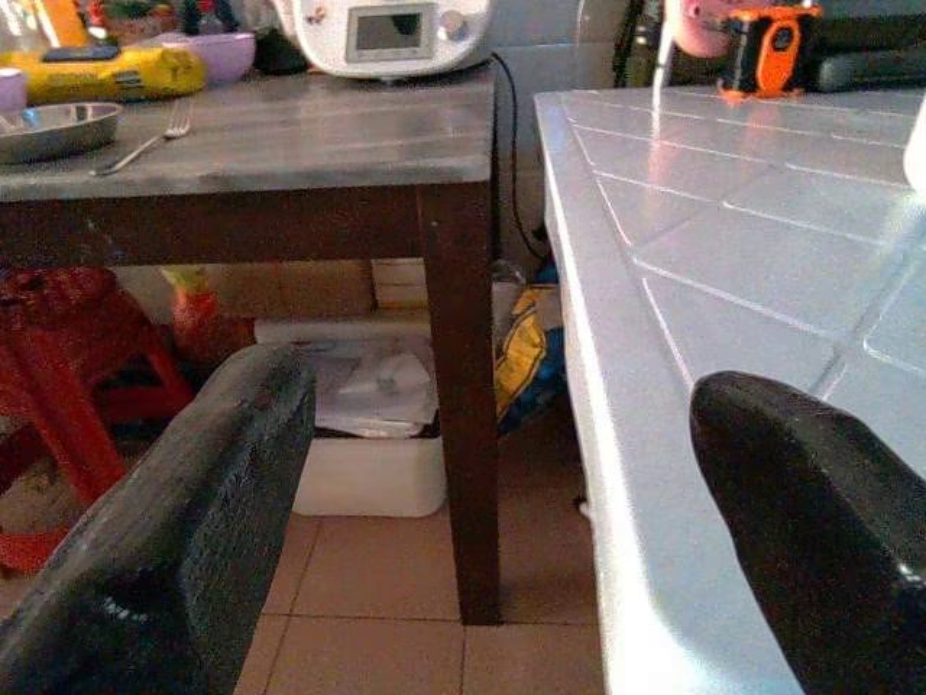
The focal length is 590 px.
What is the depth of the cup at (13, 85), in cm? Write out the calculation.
Actual size: about 4.6 cm
Endpoints: (13, 68), (13, 109)
Size in the image = 109 - 68 = 41 px
Depth = focal length * actual size / size in the image = 590 * 4.6 / 41 = 66.2 cm
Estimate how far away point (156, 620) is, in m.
0.057
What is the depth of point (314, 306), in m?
1.099
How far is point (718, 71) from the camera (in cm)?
70.5
